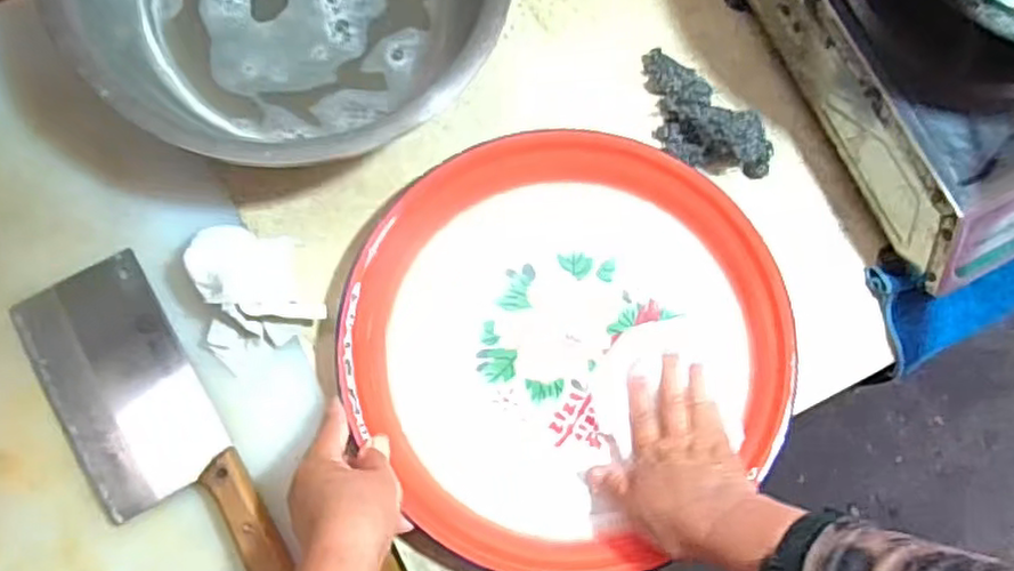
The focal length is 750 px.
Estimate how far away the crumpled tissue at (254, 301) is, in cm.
56.4
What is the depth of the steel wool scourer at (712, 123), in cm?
63.1
